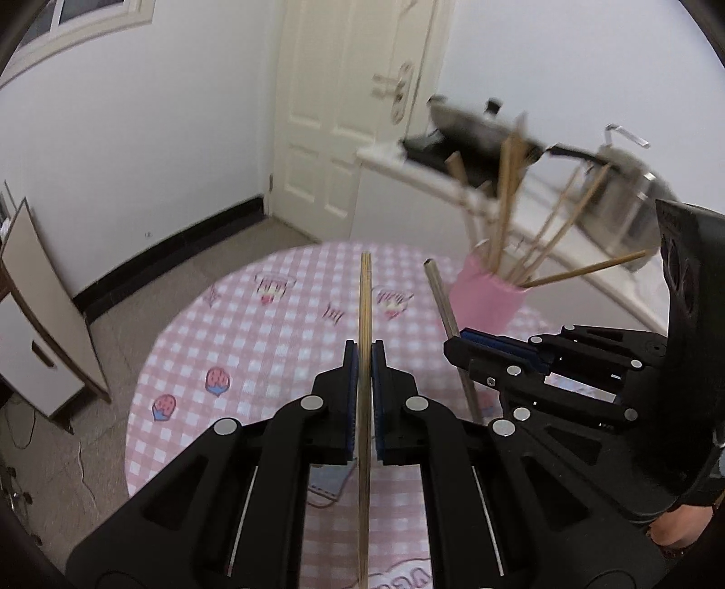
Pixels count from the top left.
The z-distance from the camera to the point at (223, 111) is 1.131 metres.
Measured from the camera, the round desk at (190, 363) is 0.240 metres away.
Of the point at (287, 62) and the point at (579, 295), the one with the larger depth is the point at (287, 62).
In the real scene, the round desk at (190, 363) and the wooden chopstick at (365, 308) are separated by 0.218 metres, point to point.
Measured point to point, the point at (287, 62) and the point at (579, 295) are 1.522 metres apart.
